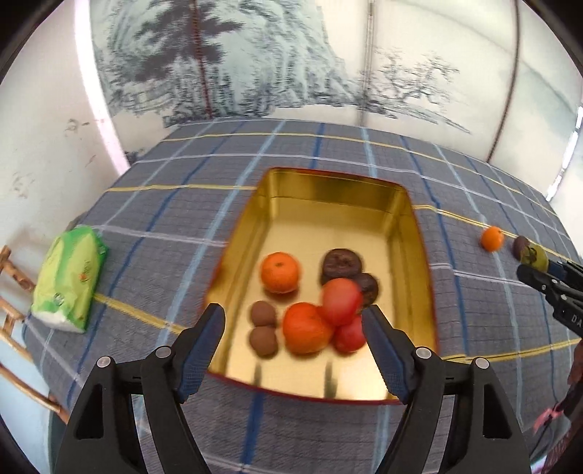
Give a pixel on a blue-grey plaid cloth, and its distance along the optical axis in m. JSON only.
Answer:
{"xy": [174, 233], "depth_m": 0.265}

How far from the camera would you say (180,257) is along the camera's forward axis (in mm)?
239

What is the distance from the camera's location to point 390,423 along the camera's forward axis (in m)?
0.128

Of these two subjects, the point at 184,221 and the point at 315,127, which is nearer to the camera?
the point at 184,221

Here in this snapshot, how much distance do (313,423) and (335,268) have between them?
138mm

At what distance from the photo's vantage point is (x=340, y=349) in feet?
0.559

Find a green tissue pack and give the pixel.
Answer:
(71, 277)

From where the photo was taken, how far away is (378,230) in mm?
263

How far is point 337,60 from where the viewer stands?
459mm

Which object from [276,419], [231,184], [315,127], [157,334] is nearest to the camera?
[276,419]

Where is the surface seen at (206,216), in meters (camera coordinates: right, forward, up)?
(-0.116, 0.284, 0.041)

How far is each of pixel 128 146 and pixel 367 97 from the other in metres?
0.949

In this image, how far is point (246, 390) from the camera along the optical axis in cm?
15.3

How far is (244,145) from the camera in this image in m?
0.422

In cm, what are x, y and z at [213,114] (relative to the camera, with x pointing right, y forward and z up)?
(-26.3, 61.8, 44.2)

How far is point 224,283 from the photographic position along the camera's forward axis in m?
0.186

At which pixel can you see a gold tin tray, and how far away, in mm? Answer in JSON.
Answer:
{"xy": [328, 197], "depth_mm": 286}

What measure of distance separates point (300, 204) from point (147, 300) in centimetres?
22.2

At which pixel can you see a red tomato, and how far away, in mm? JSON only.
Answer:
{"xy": [340, 300], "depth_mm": 155}

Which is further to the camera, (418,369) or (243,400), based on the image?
(243,400)

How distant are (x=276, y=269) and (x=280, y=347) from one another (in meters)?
0.069
